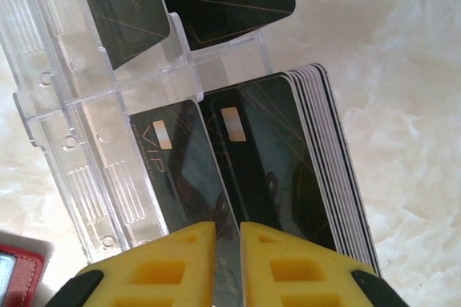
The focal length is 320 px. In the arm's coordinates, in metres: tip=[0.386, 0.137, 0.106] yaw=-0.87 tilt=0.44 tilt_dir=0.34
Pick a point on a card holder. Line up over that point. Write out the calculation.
Card holder: at (2, 275)
Going straight down, the gripper lands at: (223, 223)
Offset right in the image: about -0.108 m
Offset up in the image: about -0.052 m
Image right, in the arm's axes = (cos(yaw), sin(yaw)) = (cos(-0.87), sin(-0.87)) = (0.645, -0.764)
Image up, in the arm's axes = (-sin(yaw), cos(yaw)) = (0.764, 0.645)
Move = offset right * image right + offset up * image up = -0.108 * (0.645, -0.764) + (-0.052) * (0.764, 0.645) = (-0.109, 0.049) m
New position = tip + move = (0.386, 0.137) + (-0.109, 0.049) = (0.277, 0.186) m
Length of the move = sqrt((-0.109)^2 + 0.049^2) = 0.120 m
Already lined up (within 0.02 m)? 0.120 >= 0.02, so no
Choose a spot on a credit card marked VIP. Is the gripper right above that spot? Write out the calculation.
Credit card marked VIP: at (175, 163)
Going straight down, the gripper lands at: (223, 223)
Offset right in the image: about -0.015 m
Offset up in the image: about 0.018 m
Image right, in the arm's axes = (cos(yaw), sin(yaw)) = (cos(-0.87), sin(-0.87)) = (0.645, -0.764)
Image up, in the arm's axes = (-sin(yaw), cos(yaw)) = (0.764, 0.645)
Move = offset right * image right + offset up * image up = -0.015 * (0.645, -0.764) + 0.018 * (0.764, 0.645) = (0.004, 0.023) m
New position = tip + move = (0.386, 0.137) + (0.004, 0.023) = (0.390, 0.160) m
Length of the move = sqrt(0.004^2 + 0.023^2) = 0.023 m
Lined up (within 0.02 m)? 0.023 >= 0.02, so no
